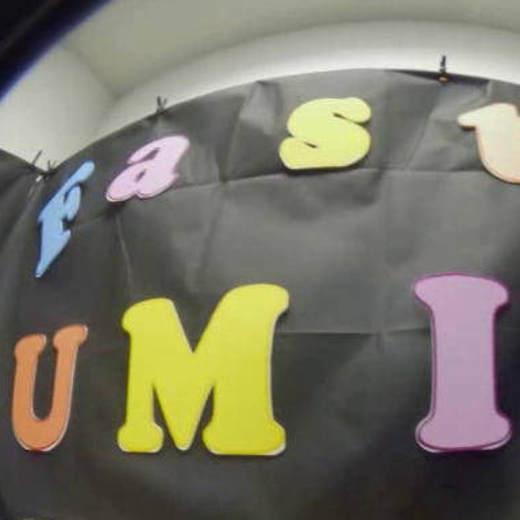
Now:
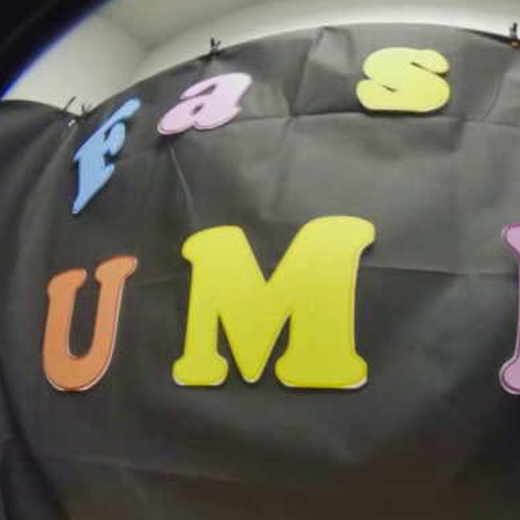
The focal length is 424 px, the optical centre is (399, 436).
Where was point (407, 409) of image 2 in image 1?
[325, 474]
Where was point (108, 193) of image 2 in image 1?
[64, 259]
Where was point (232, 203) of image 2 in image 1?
[164, 274]
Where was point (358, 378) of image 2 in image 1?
[277, 445]
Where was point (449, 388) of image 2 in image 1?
[364, 451]
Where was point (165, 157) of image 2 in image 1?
[111, 225]
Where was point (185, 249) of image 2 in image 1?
[124, 320]
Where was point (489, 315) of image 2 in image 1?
[403, 373]
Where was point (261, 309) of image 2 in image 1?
[188, 380]
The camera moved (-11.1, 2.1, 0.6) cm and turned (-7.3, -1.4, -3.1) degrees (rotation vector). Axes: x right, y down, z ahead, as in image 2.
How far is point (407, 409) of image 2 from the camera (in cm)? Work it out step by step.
In image 1: (325, 474)
Lens distortion: small
Corrected for the turn = (325, 474) rotated by (7.3, 1.4, 3.1) degrees = (335, 416)
Parallax in x = 335 - 407 = -72 px
Pixels from centre = 335 - 399 = -64 px
Depth = (focal length * move right - pixels from centre * move ahead) / parallax = (424 * (-11.1) - (-64) * 0.6) / (-72) = (-4706.4 - (-38.4)) / (-72) = -4668 / (-72) = 64.8 cm
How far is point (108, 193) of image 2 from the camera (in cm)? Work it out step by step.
In image 1: (64, 259)
Lens distortion: too large to triangulate
Depth by eye ≈ 66.3 cm
